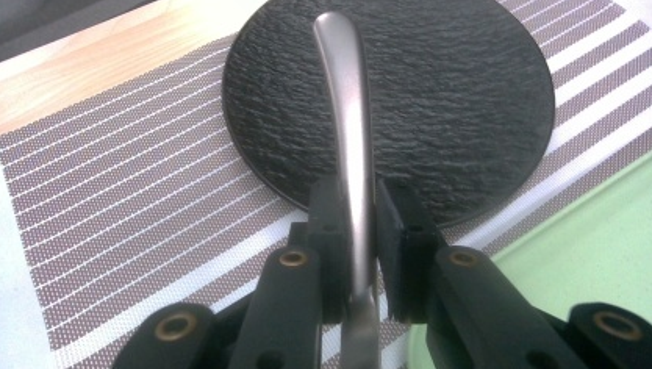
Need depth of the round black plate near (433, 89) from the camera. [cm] 22.4 cm
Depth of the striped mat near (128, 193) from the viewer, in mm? 210 mm
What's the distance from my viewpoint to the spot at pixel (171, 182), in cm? 21.3 cm
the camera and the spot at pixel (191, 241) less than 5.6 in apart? no
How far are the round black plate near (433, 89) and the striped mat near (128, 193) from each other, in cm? 20.6 cm
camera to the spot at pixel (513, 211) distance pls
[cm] 20.3 cm
